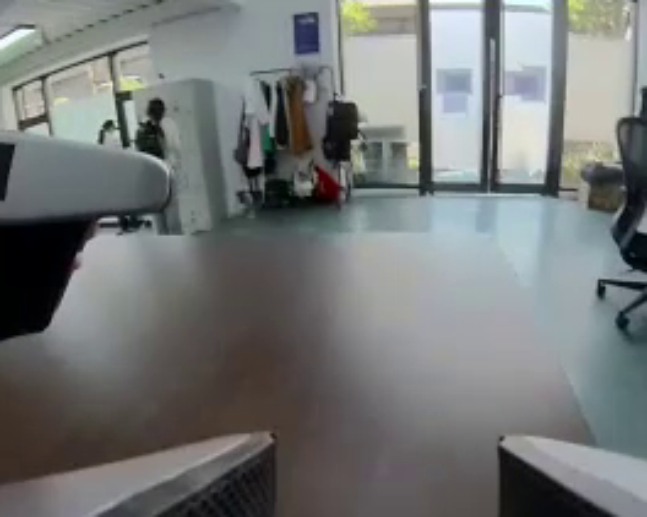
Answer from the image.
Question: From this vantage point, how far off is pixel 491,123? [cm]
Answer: 293 centimetres

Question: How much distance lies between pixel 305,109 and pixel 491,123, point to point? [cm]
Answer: 162 centimetres

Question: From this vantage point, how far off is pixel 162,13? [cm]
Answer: 295 centimetres

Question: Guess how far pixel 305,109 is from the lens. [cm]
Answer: 301 centimetres

